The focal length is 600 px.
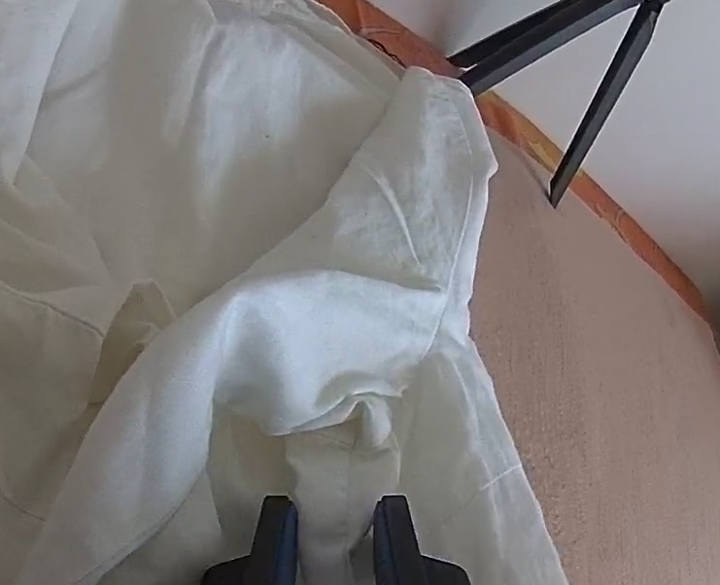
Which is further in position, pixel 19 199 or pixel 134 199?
pixel 134 199

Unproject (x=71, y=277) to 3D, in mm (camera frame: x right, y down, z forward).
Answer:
(-64, -5, 122)

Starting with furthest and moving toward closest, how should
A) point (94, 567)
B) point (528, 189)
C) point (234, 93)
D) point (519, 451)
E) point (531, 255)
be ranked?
point (528, 189) → point (531, 255) → point (519, 451) → point (234, 93) → point (94, 567)

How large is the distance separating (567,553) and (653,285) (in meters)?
0.366

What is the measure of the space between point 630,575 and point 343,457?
0.186 m

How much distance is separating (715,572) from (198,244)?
0.370 metres

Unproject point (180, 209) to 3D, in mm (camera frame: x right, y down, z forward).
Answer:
(-50, -24, 161)

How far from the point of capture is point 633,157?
527 mm

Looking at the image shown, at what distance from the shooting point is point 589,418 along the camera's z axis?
27.8 centimetres

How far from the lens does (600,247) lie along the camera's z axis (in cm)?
43.6

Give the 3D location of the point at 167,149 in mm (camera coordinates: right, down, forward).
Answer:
(-56, -43, 166)

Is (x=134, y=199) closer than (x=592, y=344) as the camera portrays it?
Yes

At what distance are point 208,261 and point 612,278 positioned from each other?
1.131 ft

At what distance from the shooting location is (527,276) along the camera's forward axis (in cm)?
30.7

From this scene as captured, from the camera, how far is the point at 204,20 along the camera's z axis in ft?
0.617

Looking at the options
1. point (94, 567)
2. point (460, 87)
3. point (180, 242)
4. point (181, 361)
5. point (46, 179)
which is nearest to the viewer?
point (94, 567)

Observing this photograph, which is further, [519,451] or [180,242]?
[519,451]

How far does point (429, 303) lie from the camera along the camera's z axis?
17.0 cm

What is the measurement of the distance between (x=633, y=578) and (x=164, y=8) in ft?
1.008

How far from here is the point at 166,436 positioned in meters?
0.095

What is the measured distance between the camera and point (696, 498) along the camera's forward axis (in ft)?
1.113

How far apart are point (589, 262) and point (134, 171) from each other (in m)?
0.326

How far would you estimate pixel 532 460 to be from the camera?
225 millimetres
